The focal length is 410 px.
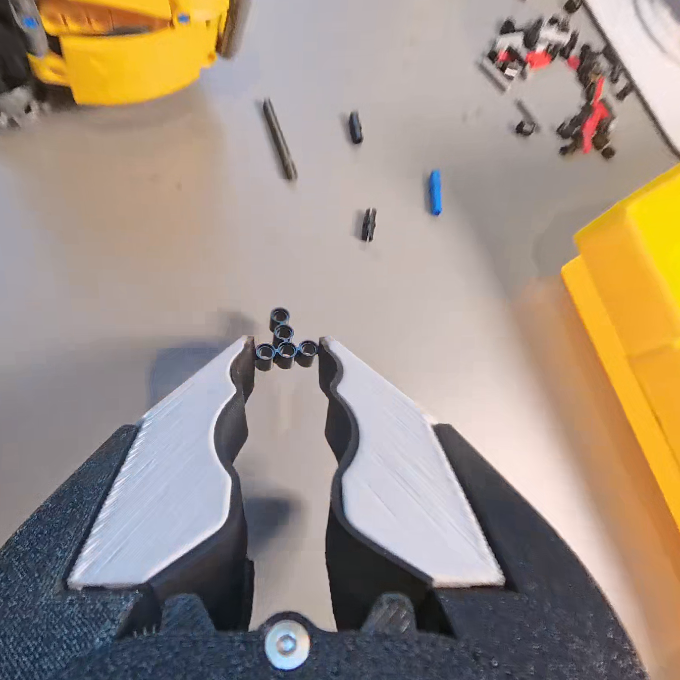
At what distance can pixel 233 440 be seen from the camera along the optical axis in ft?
0.331

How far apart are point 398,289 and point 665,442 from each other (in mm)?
147

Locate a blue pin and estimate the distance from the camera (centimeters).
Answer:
(435, 192), 22.4 centimeters

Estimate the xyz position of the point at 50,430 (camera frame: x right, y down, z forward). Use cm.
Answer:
(-10.0, 3.1, 12.6)

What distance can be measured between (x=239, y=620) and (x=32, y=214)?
0.552 ft

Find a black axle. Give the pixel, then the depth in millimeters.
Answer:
(278, 139), 199 millimeters

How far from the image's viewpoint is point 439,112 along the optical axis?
25.3 centimetres

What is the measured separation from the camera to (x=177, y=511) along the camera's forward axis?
6.8 cm

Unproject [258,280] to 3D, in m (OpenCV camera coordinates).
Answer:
(-0.036, -0.025, 0.175)

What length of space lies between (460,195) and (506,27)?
140mm

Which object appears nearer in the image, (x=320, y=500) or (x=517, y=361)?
(x=320, y=500)

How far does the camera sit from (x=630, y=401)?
0.730 feet

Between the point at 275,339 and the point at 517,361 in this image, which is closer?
the point at 275,339

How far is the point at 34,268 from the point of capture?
14.2 centimetres

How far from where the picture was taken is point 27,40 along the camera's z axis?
0.421 ft

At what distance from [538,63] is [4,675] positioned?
0.372 meters

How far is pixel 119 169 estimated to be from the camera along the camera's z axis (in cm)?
16.8

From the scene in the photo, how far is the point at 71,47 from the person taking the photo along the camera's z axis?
134mm
